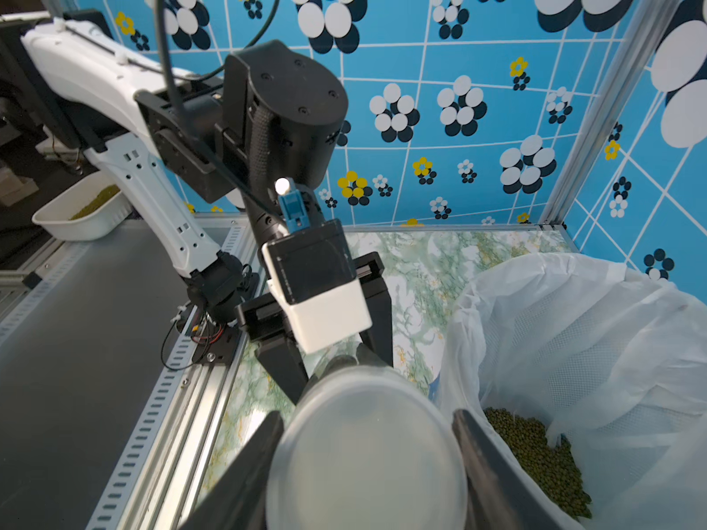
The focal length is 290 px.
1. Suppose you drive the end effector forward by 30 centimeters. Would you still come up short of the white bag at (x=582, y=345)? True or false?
false
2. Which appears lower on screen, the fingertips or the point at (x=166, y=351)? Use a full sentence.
The fingertips are lower in the shot.
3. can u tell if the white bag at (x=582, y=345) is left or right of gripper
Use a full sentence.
Relative to the end effector, the white bag at (x=582, y=345) falls on the right.
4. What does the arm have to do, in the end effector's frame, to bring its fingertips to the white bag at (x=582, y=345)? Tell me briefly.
Move 25.4 centimeters right, 14.7 centimeters down and 20.3 centimeters forward.
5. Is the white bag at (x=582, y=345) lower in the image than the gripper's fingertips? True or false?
False.
